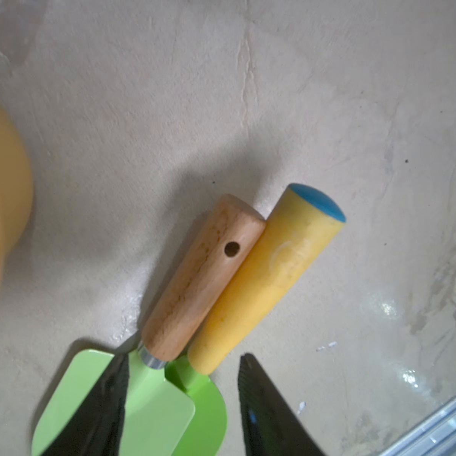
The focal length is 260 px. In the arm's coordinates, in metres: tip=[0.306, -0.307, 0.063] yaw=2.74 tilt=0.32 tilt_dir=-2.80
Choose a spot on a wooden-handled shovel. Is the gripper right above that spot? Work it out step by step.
Wooden-handled shovel: at (201, 272)
Spot straight below the gripper: (181, 332)
Error right in the picture ≈ 0.008 m
Error up in the picture ≈ 0.027 m
Picture right, in the arm's axes = (cos(yaw), sin(yaw)) = (cos(2.74), sin(2.74)) = (-0.920, 0.391)
Picture up, in the arm's axes = (-sin(yaw), cos(yaw)) = (-0.391, -0.920)
Move = error right · picture right + error up · picture up = 0.008 · (-0.920, 0.391) + 0.027 · (-0.391, -0.920) = (-0.018, -0.022) m
Goal = tip + move = (0.306, -0.307) + (-0.018, -0.022) = (0.288, -0.329) m
Distance to move = √((-0.018)² + (-0.022)²) = 0.028 m
Lined up (within 0.02 m)? 0.028 ≥ 0.02, so no
